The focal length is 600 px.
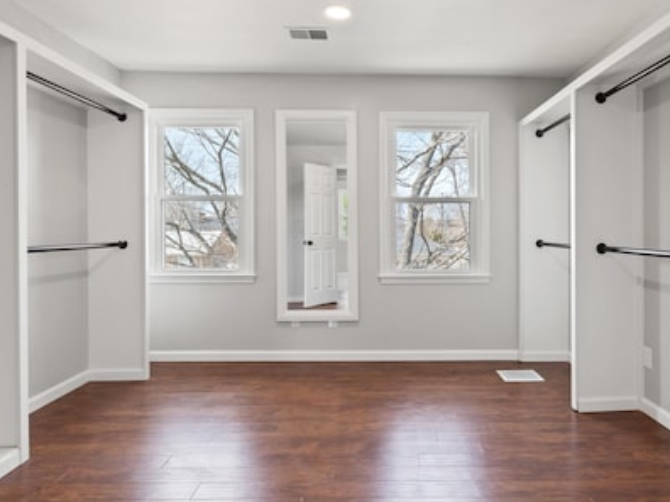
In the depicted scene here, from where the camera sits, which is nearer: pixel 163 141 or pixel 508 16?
pixel 508 16

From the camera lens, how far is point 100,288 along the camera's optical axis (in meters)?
4.58

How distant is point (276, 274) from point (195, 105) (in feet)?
5.09

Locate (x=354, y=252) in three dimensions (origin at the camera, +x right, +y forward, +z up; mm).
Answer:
(173, 5013, -10)

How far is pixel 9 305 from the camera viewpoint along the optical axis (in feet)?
9.43

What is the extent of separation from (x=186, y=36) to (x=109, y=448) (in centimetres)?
258

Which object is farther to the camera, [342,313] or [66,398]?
[342,313]

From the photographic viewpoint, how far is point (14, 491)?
2696mm

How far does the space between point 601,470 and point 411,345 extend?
2.42 metres

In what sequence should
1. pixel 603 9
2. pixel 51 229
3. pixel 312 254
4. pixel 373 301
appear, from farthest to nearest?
pixel 312 254
pixel 373 301
pixel 51 229
pixel 603 9

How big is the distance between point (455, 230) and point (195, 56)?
8.24ft

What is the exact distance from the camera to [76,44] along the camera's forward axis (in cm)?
426

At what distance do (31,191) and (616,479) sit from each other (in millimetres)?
3667

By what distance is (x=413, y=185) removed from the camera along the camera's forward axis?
16.6 ft

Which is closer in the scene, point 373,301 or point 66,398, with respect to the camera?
point 66,398

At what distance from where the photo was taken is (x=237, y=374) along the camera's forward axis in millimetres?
4653

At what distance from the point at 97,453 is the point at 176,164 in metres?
2.71

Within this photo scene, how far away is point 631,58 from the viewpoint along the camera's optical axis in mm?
2802

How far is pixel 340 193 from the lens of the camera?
29.1 feet

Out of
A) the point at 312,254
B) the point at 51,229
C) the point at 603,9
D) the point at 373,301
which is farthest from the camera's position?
the point at 312,254

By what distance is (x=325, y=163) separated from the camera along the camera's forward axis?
8381 millimetres

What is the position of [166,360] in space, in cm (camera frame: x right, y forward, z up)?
(-137, 509, -90)

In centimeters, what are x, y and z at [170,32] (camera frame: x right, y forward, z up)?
(-107, 396, 143)
